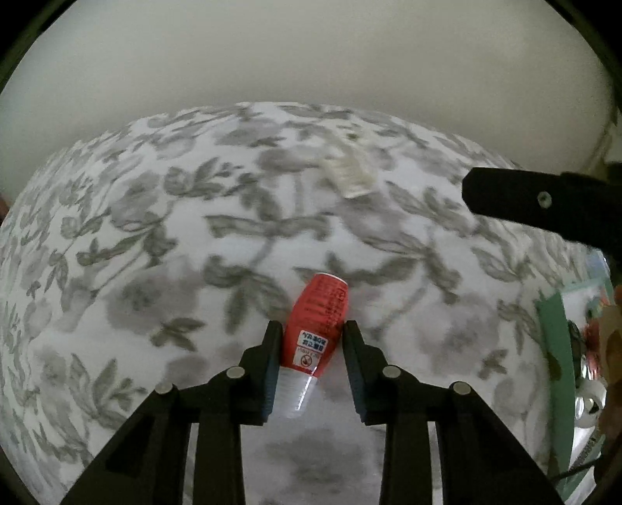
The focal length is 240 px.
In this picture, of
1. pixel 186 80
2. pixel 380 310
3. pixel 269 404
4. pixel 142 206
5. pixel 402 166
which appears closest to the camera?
pixel 269 404

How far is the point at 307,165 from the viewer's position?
200 millimetres

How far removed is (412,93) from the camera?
0.883ft

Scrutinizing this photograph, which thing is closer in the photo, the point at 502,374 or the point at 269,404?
the point at 269,404

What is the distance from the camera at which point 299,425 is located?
0.105m

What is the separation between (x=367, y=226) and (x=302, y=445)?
14.8cm

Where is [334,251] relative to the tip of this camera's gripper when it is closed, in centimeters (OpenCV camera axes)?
(1.6, -4.5, 2.6)

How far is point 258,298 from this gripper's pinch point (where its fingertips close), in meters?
0.035

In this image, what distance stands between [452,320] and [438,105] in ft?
1.126

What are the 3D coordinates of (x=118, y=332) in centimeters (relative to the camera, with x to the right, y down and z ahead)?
(-12.7, 4.3, 11.6)

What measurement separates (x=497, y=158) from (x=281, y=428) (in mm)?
444

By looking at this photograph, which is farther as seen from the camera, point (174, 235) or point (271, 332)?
point (174, 235)

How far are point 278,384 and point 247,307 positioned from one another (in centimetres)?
4.9

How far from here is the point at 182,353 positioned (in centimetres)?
11.7

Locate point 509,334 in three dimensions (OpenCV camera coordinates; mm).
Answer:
(157, 53, 133)

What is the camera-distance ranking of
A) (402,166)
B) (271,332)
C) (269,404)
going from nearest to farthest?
1. (269,404)
2. (271,332)
3. (402,166)

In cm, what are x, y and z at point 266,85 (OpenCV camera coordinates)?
(-6.4, -26.7, 27.2)

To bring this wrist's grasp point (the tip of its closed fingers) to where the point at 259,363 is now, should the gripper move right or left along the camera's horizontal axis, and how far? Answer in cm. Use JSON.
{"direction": "left", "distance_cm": 1.9}

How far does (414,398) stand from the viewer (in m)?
0.062

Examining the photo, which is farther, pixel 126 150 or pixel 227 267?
pixel 126 150

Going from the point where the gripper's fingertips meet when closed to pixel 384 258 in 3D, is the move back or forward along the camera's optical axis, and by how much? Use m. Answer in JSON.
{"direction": "forward", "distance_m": 0.026}

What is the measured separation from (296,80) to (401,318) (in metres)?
0.337

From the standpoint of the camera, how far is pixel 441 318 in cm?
13.8

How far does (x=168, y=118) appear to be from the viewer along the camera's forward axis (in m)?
0.257

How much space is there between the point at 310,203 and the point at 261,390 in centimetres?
13.9

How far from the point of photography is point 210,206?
17.1 centimetres

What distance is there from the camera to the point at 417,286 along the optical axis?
148mm
